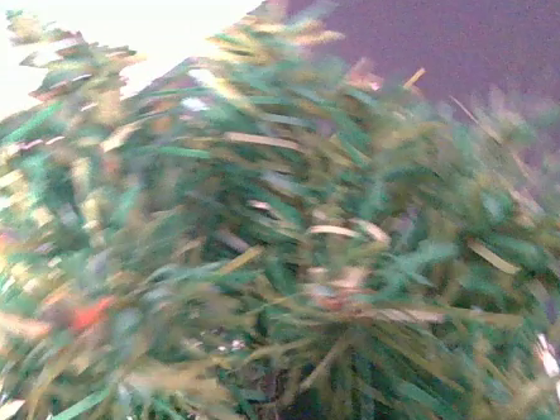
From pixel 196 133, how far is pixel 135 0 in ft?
1.27

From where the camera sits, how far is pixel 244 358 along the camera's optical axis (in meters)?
0.08

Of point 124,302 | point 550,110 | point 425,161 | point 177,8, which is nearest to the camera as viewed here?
point 124,302

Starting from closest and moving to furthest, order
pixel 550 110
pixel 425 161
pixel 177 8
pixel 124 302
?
pixel 124 302 < pixel 425 161 < pixel 550 110 < pixel 177 8

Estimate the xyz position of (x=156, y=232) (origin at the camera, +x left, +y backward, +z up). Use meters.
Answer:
(0.023, -0.090, -0.004)

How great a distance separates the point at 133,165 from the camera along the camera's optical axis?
93 millimetres

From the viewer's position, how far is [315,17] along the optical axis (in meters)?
0.43

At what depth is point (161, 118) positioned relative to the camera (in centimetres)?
9.9

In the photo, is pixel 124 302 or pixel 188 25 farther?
pixel 188 25

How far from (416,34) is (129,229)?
1.127ft

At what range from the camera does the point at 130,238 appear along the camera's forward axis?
8.7 centimetres

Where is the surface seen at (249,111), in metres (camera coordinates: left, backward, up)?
(0.006, -0.100, 0.020)

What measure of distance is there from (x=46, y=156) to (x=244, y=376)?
5.5 cm

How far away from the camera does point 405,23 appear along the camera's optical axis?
15.14 inches

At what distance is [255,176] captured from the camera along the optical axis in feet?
0.33

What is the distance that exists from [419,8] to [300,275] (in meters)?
0.34

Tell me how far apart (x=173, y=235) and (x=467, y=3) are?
0.34m

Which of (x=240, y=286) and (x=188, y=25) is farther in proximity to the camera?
(x=188, y=25)

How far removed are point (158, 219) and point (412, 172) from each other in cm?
5.1

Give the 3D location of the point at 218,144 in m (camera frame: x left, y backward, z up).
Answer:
(0.013, -0.100, 0.013)

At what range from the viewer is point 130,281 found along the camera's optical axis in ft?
0.27

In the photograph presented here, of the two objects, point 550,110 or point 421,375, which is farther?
point 550,110

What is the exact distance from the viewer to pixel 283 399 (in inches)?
3.19
